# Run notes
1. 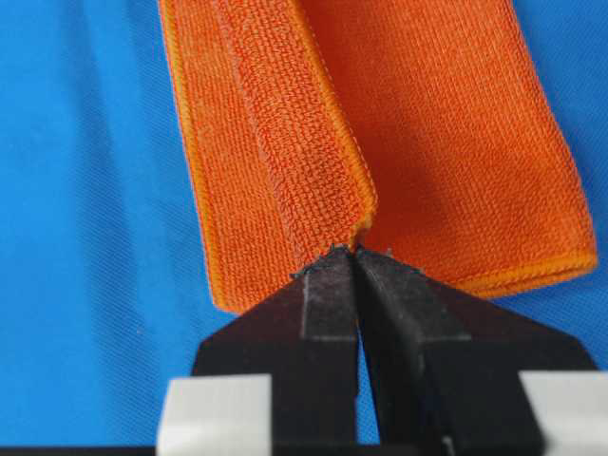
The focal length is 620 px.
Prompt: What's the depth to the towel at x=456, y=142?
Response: ~212 mm

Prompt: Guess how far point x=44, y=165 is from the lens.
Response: ~257 mm

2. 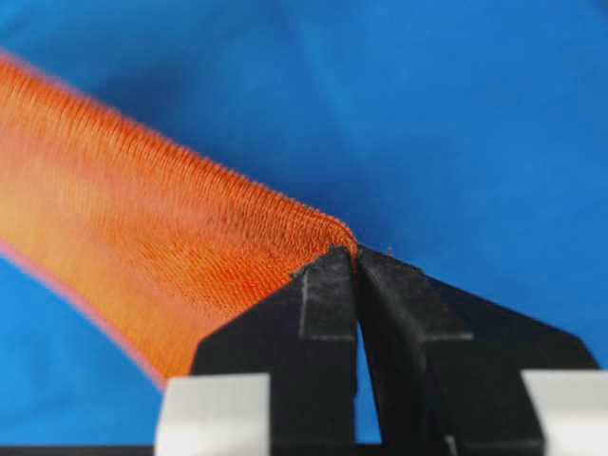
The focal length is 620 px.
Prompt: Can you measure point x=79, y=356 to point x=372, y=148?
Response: ~186 mm

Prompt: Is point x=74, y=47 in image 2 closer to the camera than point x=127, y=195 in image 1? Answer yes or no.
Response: No

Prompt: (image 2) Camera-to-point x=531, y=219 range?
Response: ~320 mm

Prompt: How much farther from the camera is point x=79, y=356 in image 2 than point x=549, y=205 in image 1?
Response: 104 mm

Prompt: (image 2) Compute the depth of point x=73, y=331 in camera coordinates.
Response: ~308 mm

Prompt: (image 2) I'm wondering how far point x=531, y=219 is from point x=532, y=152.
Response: ~38 mm

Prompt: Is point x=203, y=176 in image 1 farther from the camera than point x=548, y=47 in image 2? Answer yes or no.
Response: No

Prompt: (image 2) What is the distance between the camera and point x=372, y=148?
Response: ~336 mm

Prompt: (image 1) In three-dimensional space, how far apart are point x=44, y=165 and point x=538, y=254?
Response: ~195 mm

